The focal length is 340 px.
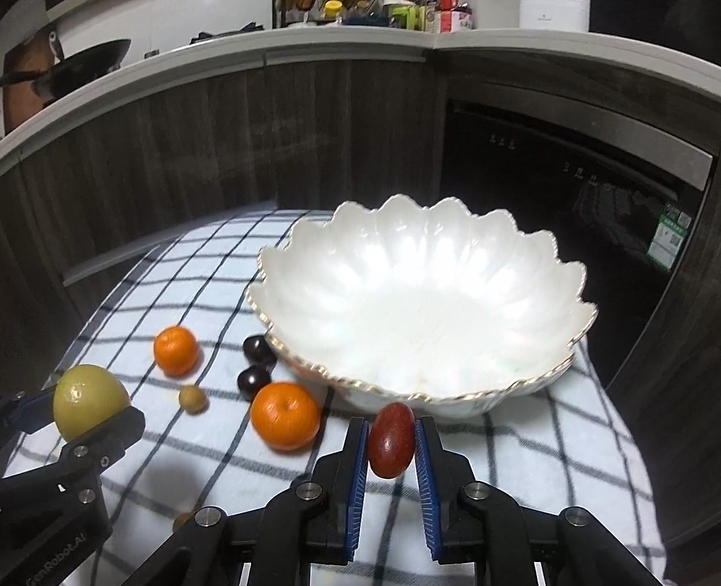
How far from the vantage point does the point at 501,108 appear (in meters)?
0.531

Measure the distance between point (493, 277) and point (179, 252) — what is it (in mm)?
425

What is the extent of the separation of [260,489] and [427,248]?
0.298m

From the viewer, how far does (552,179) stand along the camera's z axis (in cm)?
47.7

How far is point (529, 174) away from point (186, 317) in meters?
0.579

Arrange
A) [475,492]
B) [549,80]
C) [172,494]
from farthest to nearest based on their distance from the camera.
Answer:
[549,80]
[172,494]
[475,492]

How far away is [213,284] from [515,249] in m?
0.342

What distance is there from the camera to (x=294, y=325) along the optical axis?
0.888 ft

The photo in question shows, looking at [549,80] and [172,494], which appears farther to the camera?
[549,80]

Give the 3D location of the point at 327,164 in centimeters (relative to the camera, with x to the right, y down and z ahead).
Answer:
(-7.9, -29.6, 72.9)

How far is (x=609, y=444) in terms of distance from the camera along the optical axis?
0.577ft

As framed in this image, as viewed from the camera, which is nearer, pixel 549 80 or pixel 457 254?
pixel 457 254

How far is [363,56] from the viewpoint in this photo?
601 millimetres

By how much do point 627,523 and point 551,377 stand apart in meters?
0.120

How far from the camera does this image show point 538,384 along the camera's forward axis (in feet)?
0.565

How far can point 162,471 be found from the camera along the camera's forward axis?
0.188 m

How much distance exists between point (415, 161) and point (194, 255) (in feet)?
1.924

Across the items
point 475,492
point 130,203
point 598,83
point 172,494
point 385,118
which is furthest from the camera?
point 385,118

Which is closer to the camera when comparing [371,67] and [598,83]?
[598,83]

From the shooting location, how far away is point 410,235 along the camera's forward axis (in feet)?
1.248

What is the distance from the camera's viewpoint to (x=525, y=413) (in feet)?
0.694

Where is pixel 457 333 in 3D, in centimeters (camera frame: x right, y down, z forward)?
(8.5, 3.5, 28.6)

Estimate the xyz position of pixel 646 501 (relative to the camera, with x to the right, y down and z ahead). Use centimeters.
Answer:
(19.7, 13.8, 13.2)
